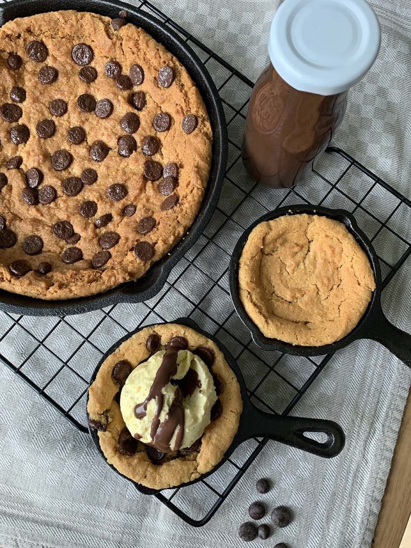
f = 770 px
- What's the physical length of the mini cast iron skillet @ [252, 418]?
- 0.162 m
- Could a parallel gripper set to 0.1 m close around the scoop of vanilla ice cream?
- yes
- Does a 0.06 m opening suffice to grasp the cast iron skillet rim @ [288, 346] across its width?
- no
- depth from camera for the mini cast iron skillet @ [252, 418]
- 0.478 m
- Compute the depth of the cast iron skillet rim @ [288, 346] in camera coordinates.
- 0.477 m
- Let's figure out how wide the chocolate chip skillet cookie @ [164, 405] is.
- 0.093 m
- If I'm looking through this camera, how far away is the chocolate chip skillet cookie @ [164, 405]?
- 0.453 m
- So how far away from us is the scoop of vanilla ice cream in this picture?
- 0.463 m
